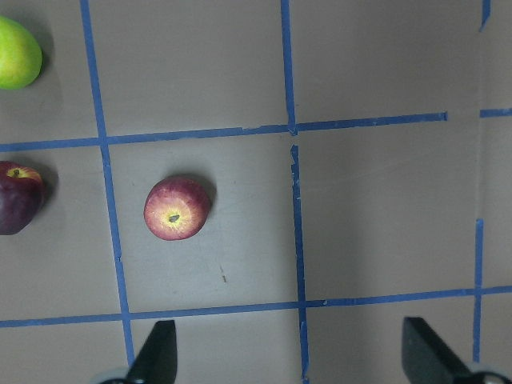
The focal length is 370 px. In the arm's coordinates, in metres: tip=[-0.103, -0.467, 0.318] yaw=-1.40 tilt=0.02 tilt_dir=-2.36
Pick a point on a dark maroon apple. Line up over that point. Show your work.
Dark maroon apple: at (18, 198)
Where the gripper would land: (266, 205)
Offset right in the picture ~ -0.284 m
Offset up in the picture ~ 0.025 m
Picture right, in the arm's axes = (cos(yaw), sin(yaw)) = (cos(-1.40), sin(-1.40)) = (0.170, -0.985)
Picture up, in the arm's axes = (-sin(yaw), cos(yaw)) = (0.985, 0.170)
Move = offset right * picture right + offset up * picture up = -0.284 * (0.170, -0.985) + 0.025 * (0.985, 0.170) = (-0.024, 0.284) m
New position = tip + move = (-0.103, -0.467) + (-0.024, 0.284) = (-0.127, -0.183) m
Length of the move = sqrt((-0.024)**2 + 0.284**2) = 0.285 m
Already lined up (within 0.02 m)? 0.285 >= 0.02, so no
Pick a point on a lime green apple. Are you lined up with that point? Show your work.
Lime green apple: at (16, 53)
Where the gripper would land: (266, 205)
Offset right in the picture ~ -0.270 m
Offset up in the picture ~ 0.184 m
Picture right, in the arm's axes = (cos(yaw), sin(yaw)) = (cos(-1.40), sin(-1.40)) = (0.170, -0.985)
Picture up, in the arm's axes = (-sin(yaw), cos(yaw)) = (0.985, 0.170)
Move = offset right * picture right + offset up * picture up = -0.270 * (0.170, -0.985) + 0.184 * (0.985, 0.170) = (0.135, 0.297) m
New position = tip + move = (-0.103, -0.467) + (0.135, 0.297) = (0.032, -0.170) m
Length of the move = sqrt(0.135**2 + 0.297**2) = 0.326 m
Lined up (within 0.02 m)? 0.326 >= 0.02, so no
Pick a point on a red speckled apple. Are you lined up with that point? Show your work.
Red speckled apple: at (178, 208)
Where the gripper would land: (266, 205)
Offset right in the picture ~ -0.101 m
Offset up in the picture ~ 0.009 m
Picture right, in the arm's axes = (cos(yaw), sin(yaw)) = (cos(-1.40), sin(-1.40)) = (0.170, -0.985)
Picture up, in the arm's axes = (-sin(yaw), cos(yaw)) = (0.985, 0.170)
Move = offset right * picture right + offset up * picture up = -0.101 * (0.170, -0.985) + 0.009 * (0.985, 0.170) = (-0.008, 0.101) m
New position = tip + move = (-0.103, -0.467) + (-0.008, 0.101) = (-0.111, -0.366) m
Length of the move = sqrt((-0.008)**2 + 0.101**2) = 0.101 m
Lined up (within 0.02 m)? 0.101 >= 0.02, so no
